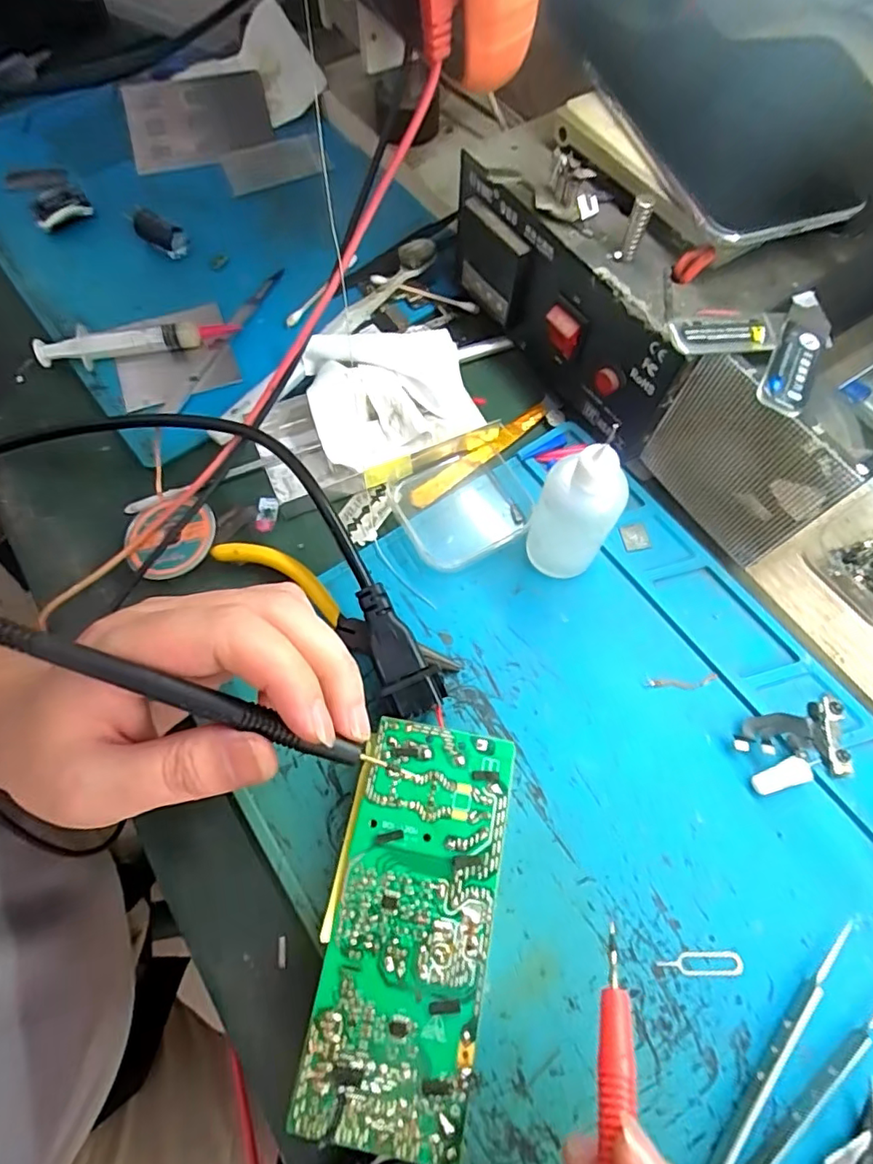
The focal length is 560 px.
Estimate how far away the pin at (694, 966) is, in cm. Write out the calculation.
Edge pixels: (655, 964), (744, 964)
Physical size ~ 3.4 cm
Apparent size = 744 - 655 = 89 px
Distance = focal length * physical size / apparent size = 560 * 3.4 / 89 = 21.4 cm
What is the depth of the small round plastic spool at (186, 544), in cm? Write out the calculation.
Edge pixels: (124, 536), (215, 536)
Physical size ~ 4.6 cm
Apparent size = 215 - 124 = 91 px
Distance = focal length * physical size / apparent size = 560 * 4.6 / 91 = 28.3 cm
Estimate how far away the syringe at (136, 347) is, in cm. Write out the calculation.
Edge pixels: (33, 355), (241, 329)
Physical size ~ 12.3 cm
Apparent size = sqrt((241 - 33)**2 + (355 - 329)**2) = 210 px
Distance = focal length * physical size / apparent size = 560 * 12.3 / 210 = 32.8 cm
